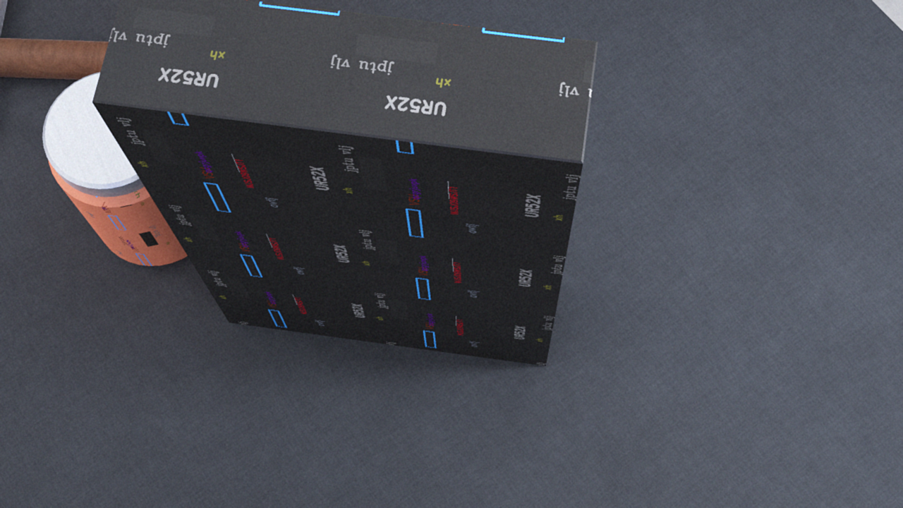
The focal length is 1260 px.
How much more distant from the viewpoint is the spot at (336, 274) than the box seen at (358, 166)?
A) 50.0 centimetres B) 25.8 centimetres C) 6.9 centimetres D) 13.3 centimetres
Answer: D
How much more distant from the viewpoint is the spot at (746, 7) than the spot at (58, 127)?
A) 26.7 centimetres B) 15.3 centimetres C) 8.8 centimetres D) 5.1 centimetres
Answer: B
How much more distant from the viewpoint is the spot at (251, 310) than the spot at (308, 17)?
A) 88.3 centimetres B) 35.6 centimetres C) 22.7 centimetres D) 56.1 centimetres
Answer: C
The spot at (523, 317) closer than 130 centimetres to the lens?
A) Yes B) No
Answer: A
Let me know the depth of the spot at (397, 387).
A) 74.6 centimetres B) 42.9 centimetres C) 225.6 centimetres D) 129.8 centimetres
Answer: A
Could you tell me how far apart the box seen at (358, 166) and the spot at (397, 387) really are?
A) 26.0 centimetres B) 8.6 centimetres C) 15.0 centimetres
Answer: A
